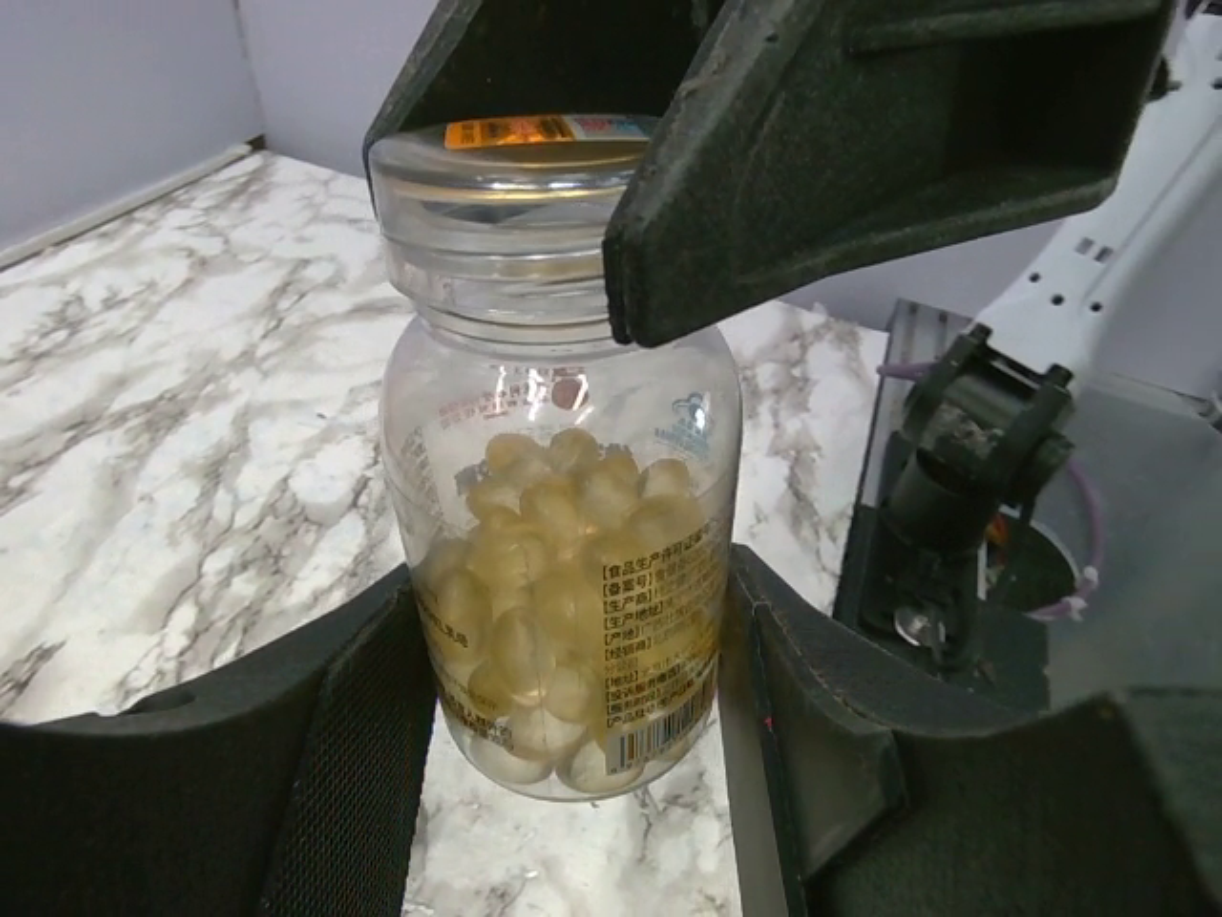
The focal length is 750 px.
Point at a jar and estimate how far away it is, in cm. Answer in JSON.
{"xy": [562, 459], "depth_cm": 9.1}
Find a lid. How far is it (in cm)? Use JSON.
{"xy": [493, 199], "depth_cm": 7.1}
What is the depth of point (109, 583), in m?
0.41
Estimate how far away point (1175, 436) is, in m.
0.63
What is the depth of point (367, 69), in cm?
77.6
